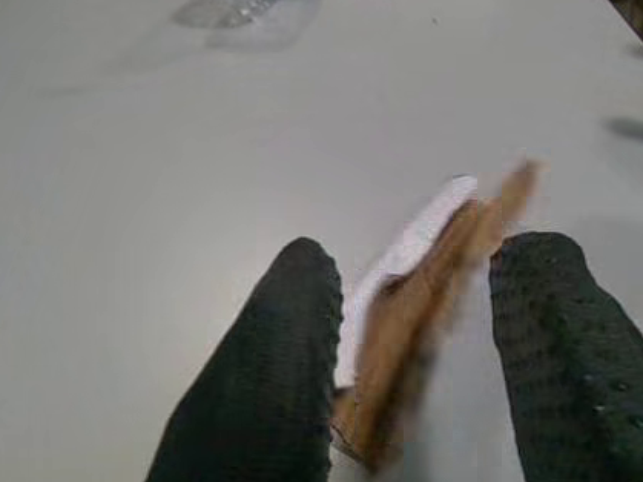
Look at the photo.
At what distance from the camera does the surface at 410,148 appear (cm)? Around 24.6 centimeters
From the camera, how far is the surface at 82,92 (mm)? Around 322 millimeters
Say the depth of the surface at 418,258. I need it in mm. Around 194 millimeters
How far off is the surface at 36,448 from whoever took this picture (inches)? Around 6.7 inches
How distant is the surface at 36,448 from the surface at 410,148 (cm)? Around 16.3 centimeters
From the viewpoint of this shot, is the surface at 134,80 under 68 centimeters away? Yes
